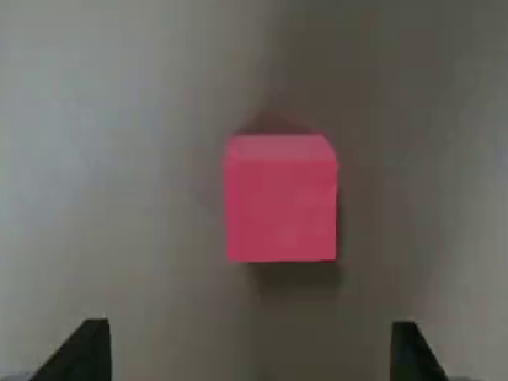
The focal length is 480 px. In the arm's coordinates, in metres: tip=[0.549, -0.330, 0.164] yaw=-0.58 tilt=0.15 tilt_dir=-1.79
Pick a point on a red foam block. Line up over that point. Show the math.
Red foam block: pixel (279, 198)
Spot straight below the gripper: (256, 219)
Offset right in the image ~ 0.013 m
Offset up in the image ~ 0.012 m
Image right, in the arm's axes = (cos(yaw), sin(yaw)) = (cos(-0.58), sin(-0.58)) = (0.836, -0.548)
Image up, in the arm's axes = (-sin(yaw), cos(yaw)) = (0.548, 0.836)
Move = offset right * image right + offset up * image up = 0.013 * (0.836, -0.548) + 0.012 * (0.548, 0.836) = (0.017, 0.003) m
New position = tip + move = (0.549, -0.330) + (0.017, 0.003) = (0.566, -0.327) m
Length of the move = sqrt(0.017**2 + 0.003**2) = 0.017 m
Lined up already (within 0.02 m)? 0.017 < 0.02, so yes
